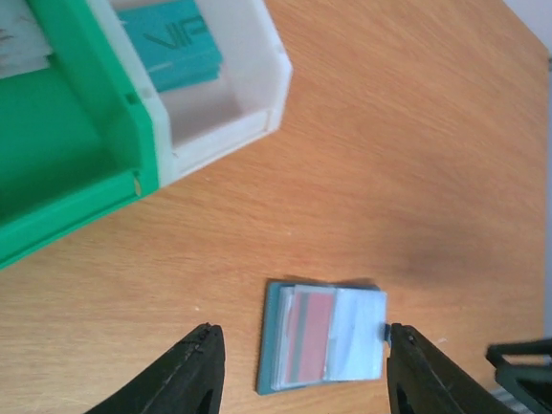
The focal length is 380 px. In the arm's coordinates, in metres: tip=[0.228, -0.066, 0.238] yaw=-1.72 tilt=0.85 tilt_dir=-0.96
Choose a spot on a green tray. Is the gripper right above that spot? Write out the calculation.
Green tray: at (77, 147)
Going straight down, the gripper lands at: (107, 278)
Offset right in the image ≈ -0.026 m
Offset up in the image ≈ 0.093 m
Image right, in the arm's axes = (cos(yaw), sin(yaw)) = (cos(-1.72), sin(-1.72)) = (-0.149, -0.989)
Image up, in the arm's axes = (-sin(yaw), cos(yaw)) = (0.989, -0.149)
Move = offset right × image right + offset up × image up = -0.026 × (-0.149, -0.989) + 0.093 × (0.989, -0.149) = (0.096, 0.012) m
Target = tip + move = (0.228, -0.066) + (0.096, 0.012) = (0.324, -0.054) m
Distance to move = √(0.096² + 0.012²) = 0.097 m
Lined up (within 0.02 m)? 0.097 ≥ 0.02, so no
